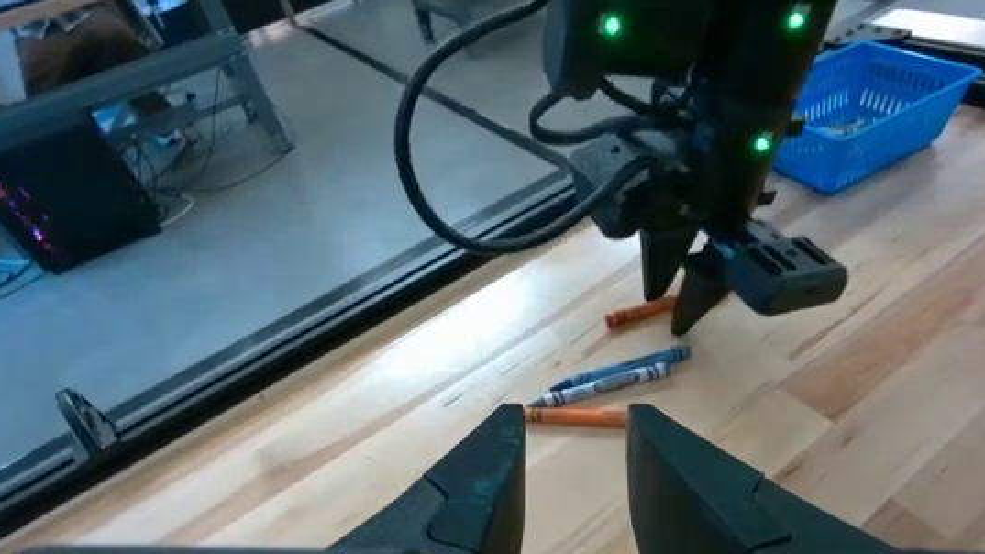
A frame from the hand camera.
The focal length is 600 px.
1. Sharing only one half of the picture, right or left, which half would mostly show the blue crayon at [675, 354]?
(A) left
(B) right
B
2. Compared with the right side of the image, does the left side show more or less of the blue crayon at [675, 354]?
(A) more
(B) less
B
